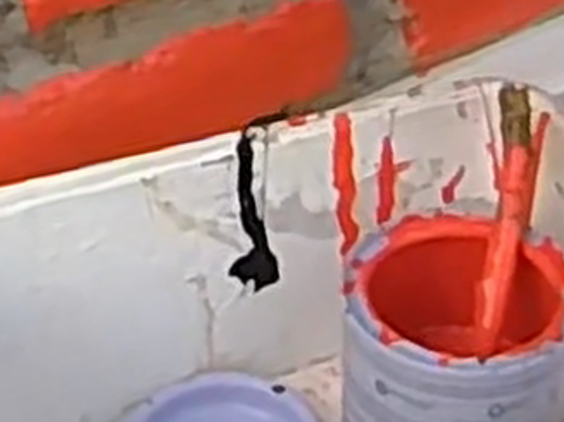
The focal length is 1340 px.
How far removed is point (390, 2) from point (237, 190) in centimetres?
10.0

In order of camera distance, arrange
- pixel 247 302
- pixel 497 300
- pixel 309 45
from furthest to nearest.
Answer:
pixel 309 45, pixel 247 302, pixel 497 300

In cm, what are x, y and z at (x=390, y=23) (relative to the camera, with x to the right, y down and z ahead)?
(3.4, -5.8, 41.4)

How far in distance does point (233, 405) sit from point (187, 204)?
0.06 meters

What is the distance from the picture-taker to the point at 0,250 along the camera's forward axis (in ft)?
1.04

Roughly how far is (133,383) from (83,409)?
1.4 cm

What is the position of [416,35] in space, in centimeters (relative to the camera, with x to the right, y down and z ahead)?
(4.2, -5.6, 42.0)

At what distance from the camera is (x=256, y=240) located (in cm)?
34.9

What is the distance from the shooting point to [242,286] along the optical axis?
13.95 inches

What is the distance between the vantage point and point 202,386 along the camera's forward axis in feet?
1.16

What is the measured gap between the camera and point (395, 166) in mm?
356

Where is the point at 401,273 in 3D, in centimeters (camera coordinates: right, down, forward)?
(3.0, 1.5, 33.4)

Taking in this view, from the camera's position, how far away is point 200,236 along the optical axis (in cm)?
34.2

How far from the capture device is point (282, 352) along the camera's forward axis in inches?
14.56

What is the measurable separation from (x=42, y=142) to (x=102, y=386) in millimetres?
68

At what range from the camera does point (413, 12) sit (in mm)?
415

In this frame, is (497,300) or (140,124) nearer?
(497,300)

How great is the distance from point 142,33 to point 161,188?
5.9 centimetres

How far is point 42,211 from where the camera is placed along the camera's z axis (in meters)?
0.32

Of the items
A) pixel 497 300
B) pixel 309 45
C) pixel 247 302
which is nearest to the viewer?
pixel 497 300

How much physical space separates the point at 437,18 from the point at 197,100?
0.09m

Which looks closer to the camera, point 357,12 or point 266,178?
point 266,178

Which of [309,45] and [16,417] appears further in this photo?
[309,45]
